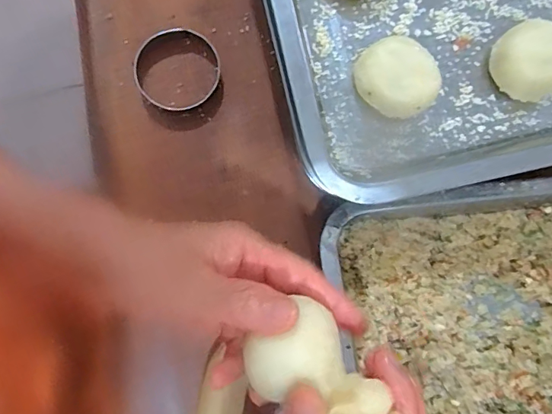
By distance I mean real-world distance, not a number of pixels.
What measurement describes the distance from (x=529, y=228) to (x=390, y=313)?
124 millimetres

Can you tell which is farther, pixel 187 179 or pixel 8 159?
pixel 187 179

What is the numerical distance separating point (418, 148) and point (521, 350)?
0.171m

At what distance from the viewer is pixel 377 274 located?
0.339 metres

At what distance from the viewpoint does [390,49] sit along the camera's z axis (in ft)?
0.957

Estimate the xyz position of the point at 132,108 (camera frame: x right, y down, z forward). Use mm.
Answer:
(-116, -80, 355)

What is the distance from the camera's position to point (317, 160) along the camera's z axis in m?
0.277

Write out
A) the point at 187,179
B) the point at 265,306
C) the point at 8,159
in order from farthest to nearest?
1. the point at 187,179
2. the point at 8,159
3. the point at 265,306

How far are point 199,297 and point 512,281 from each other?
0.880ft

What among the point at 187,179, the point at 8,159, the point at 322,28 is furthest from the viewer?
the point at 187,179

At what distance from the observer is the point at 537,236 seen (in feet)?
1.162

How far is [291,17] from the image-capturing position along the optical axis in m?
0.274

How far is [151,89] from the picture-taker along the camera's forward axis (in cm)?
36.0

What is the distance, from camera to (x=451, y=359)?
12.38 inches

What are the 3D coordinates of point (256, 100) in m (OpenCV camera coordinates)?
(-0.016, -0.088, 0.368)

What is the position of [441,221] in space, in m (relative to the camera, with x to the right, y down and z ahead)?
(0.123, 0.010, 0.346)

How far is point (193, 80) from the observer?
1.195ft

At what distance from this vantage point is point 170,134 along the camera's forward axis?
357 mm

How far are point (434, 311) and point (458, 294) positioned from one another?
0.023 meters

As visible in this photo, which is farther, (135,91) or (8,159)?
(135,91)

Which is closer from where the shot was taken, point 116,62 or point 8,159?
point 8,159

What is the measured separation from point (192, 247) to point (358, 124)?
15.9 cm

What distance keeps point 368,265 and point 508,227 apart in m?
0.113
